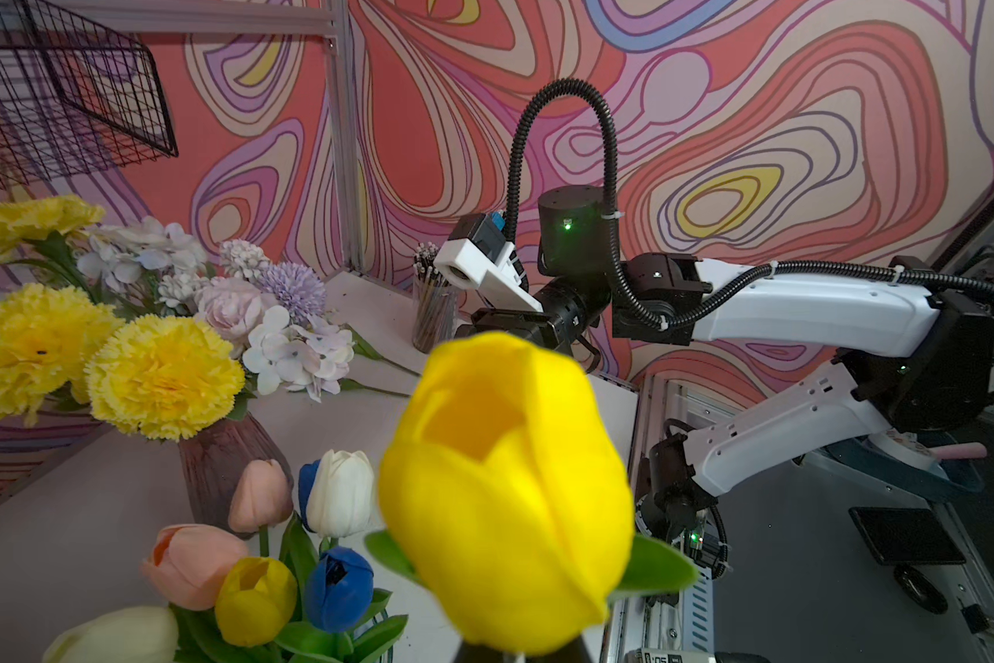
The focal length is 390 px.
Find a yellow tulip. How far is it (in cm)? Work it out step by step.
Pixel: (256, 600)
Edge pixels: (220, 590), (291, 615)
Size in the image = √((291 − 220)² + (615 − 590)²) = 75 px
True size ≈ 3.4 cm
Depth = focal length × true size / size in the image = 390 × 3.4 / 75 = 17.7 cm
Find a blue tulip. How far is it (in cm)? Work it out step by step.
Pixel: (341, 581)
Edge pixels: (310, 575), (368, 608)
Size in the image = √((368 − 310)² + (608 − 575)²) = 67 px
True size ≈ 3.4 cm
Depth = focal length × true size / size in the image = 390 × 3.4 / 67 = 19.8 cm
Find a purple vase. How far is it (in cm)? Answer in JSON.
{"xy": [217, 453], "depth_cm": 39.0}
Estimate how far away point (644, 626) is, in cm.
48.5
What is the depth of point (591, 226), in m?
0.337
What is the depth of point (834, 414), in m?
0.392
